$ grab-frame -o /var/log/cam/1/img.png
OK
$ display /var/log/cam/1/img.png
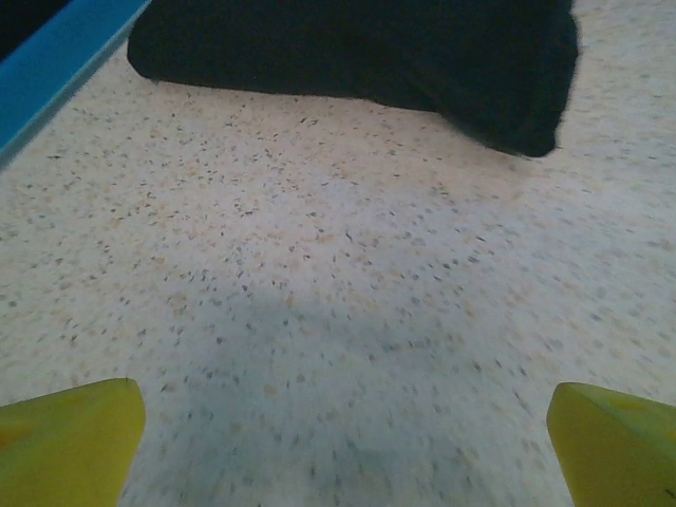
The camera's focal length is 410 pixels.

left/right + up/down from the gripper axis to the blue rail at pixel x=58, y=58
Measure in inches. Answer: Left: 7.4 inches, then up: 2.6 inches
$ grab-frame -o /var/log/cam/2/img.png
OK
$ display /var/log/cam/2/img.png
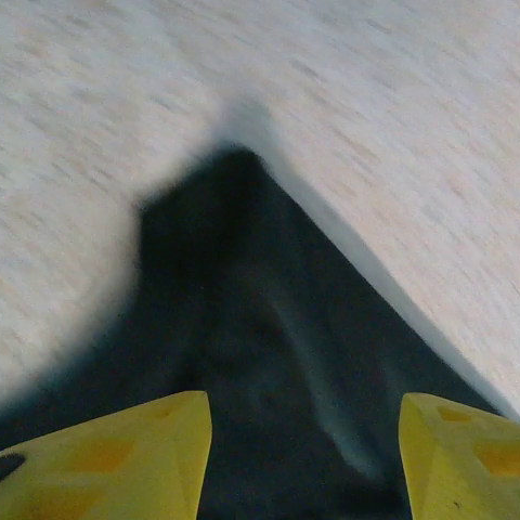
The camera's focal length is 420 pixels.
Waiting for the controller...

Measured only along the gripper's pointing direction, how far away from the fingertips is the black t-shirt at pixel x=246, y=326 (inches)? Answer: 3.5 inches
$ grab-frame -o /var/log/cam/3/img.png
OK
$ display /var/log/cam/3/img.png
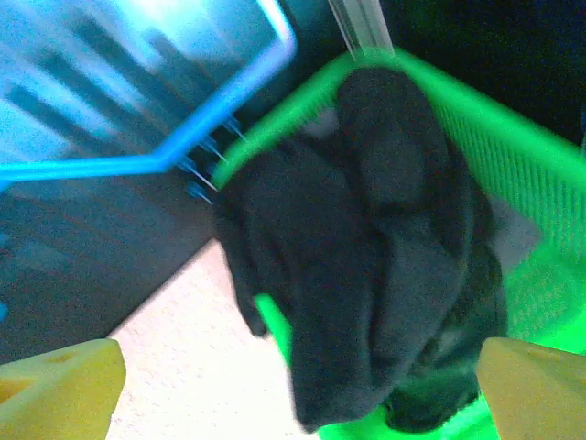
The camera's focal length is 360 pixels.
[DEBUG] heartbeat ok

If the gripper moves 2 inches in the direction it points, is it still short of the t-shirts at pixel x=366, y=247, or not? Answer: Yep
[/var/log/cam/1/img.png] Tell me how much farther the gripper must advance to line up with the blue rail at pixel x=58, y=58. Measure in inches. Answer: 8.8 inches
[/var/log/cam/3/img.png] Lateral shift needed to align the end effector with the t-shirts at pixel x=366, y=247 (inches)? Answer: Right: 1.9 inches
